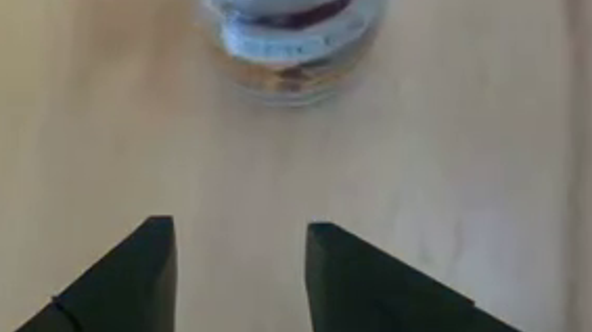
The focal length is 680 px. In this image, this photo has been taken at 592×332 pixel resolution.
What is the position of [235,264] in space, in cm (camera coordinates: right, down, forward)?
(-1.3, 2.1, 14.5)

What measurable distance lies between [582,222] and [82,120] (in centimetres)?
10.8

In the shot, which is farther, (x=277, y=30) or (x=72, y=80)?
(x=72, y=80)

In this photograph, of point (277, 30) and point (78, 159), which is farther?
point (78, 159)

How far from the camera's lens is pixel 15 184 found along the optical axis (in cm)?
14.8

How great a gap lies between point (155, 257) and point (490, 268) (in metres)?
0.081

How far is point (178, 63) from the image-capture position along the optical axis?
155mm

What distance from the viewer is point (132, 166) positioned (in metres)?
0.149

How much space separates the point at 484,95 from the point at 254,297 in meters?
0.066

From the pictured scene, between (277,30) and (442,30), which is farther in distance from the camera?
(442,30)

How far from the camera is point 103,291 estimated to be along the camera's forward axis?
77 mm

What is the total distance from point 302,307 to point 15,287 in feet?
0.205

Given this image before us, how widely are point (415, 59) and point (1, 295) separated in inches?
4.16

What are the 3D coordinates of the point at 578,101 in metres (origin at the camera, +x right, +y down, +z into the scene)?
(0.058, -0.014, 0.154)

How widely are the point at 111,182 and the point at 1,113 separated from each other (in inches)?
1.29

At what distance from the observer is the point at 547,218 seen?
14.8 cm

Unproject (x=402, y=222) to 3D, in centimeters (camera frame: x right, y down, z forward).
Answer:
(2.1, 1.2, 14.7)

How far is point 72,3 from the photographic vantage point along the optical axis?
158 mm

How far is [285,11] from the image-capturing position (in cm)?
10.9

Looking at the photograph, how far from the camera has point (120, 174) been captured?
0.149m

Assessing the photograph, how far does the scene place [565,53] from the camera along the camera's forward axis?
0.512 feet
